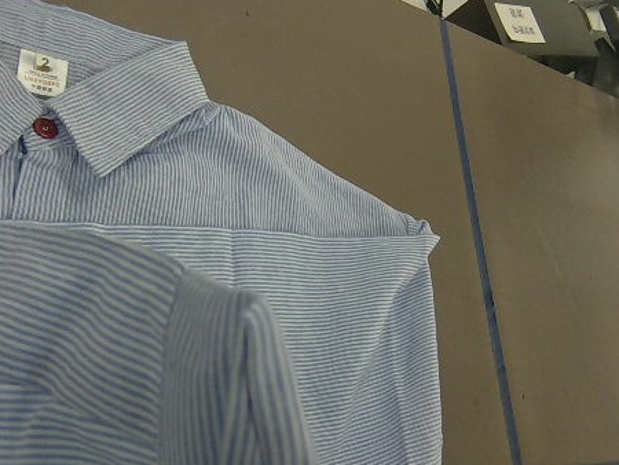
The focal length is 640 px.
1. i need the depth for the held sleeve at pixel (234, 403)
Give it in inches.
6.9 in
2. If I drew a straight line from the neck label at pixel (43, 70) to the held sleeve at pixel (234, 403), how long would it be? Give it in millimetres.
251 mm
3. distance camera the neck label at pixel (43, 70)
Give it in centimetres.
34.4 cm
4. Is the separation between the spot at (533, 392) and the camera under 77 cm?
yep
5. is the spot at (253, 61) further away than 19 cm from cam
yep
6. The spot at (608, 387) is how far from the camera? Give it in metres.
0.578 m
